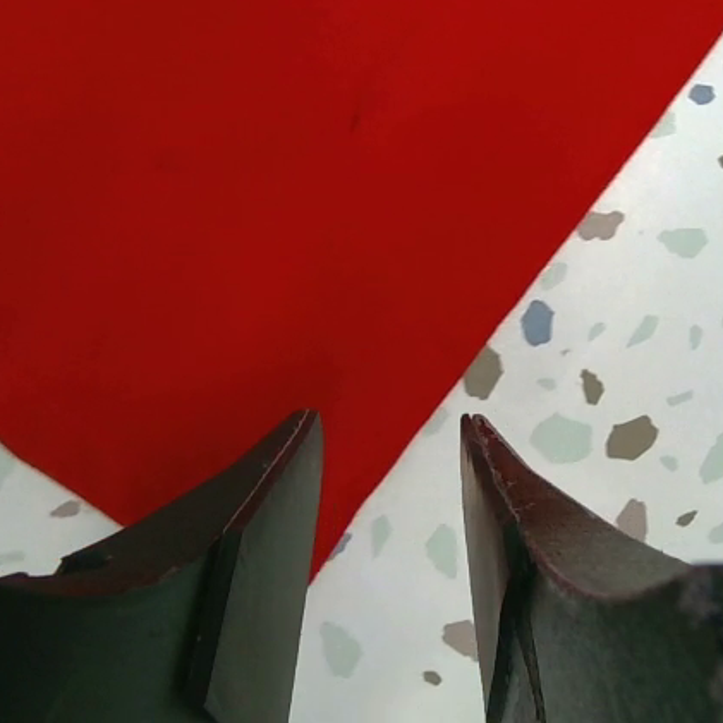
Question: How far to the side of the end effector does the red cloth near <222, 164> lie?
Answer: 54 mm to the left.

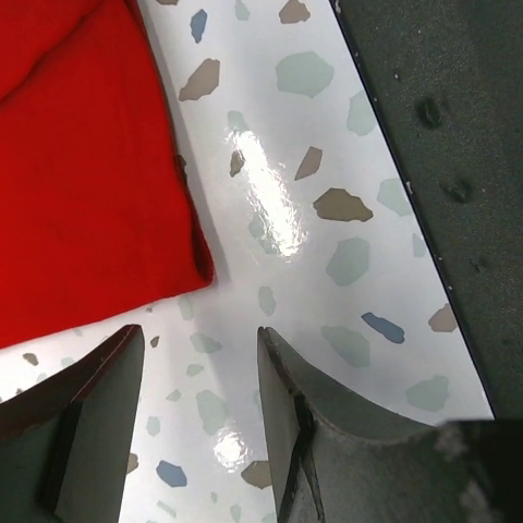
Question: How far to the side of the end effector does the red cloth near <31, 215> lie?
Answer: 85 mm to the left.

